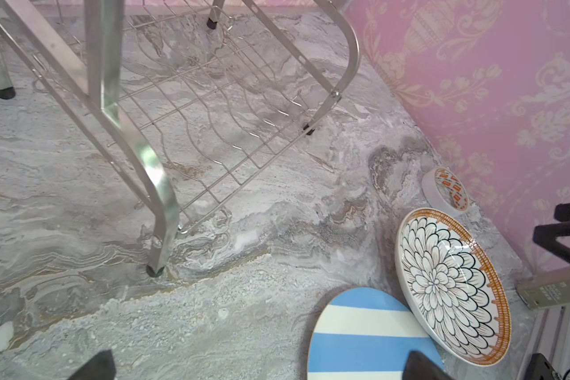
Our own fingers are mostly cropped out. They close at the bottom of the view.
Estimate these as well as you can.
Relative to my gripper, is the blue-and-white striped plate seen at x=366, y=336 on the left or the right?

right

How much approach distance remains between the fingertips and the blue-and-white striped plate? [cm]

18.4 cm

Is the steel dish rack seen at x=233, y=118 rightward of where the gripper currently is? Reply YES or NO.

NO

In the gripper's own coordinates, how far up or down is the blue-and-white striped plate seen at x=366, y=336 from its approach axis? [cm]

20.8 cm down

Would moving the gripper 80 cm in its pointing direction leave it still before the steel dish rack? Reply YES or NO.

NO

